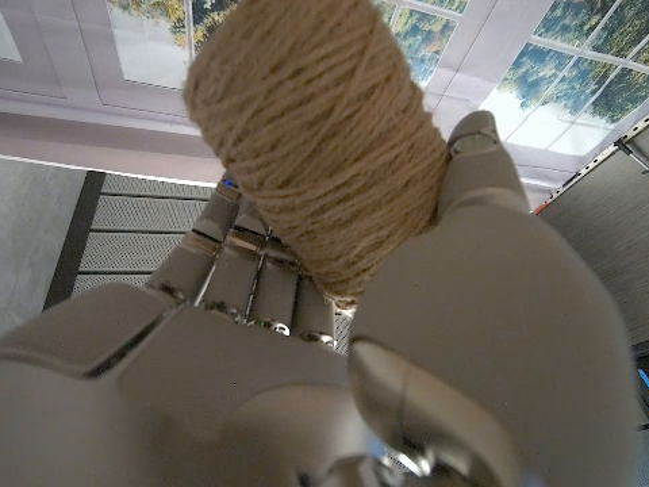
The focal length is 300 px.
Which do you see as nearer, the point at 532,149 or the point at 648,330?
the point at 532,149

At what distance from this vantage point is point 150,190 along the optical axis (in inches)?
50.49

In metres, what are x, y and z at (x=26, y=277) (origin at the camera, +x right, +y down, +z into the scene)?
(-1.014, 0.108, 0.957)

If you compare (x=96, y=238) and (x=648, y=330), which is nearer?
(x=96, y=238)

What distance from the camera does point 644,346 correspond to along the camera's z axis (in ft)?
5.306

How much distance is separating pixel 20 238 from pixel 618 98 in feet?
5.574

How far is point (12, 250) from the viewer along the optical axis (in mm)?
895

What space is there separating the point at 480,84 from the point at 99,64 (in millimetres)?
718

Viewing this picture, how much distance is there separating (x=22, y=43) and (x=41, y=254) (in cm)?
85.7

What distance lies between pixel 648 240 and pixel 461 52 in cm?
170.6

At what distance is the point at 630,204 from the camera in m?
1.647

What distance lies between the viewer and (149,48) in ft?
1.611

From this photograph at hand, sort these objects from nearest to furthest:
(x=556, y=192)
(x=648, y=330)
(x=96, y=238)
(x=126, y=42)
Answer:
(x=126, y=42), (x=556, y=192), (x=96, y=238), (x=648, y=330)

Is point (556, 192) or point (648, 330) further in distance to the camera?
point (648, 330)

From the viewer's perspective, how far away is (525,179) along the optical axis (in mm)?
899

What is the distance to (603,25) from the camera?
0.603 m

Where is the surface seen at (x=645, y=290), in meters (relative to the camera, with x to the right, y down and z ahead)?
(1.614, 0.221, 1.610)

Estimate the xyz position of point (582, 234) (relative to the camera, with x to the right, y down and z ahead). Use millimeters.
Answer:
(1496, -44, 1850)

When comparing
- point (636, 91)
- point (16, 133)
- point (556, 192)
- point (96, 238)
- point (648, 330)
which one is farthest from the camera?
point (648, 330)

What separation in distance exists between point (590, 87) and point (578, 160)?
0.770 ft

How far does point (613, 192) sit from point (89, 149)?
2310 mm

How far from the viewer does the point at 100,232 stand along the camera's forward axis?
1.196m

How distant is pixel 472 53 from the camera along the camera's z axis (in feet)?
1.955
